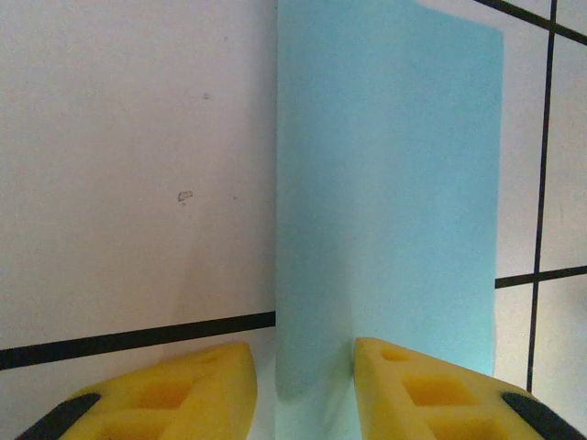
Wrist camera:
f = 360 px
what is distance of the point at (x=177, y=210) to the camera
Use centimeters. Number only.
8.1
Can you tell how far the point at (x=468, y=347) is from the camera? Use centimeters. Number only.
13.1
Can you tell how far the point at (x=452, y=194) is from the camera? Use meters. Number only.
0.121
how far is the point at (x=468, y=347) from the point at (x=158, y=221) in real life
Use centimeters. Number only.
11.6
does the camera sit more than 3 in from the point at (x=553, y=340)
Yes.
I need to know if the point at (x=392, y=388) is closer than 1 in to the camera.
No.
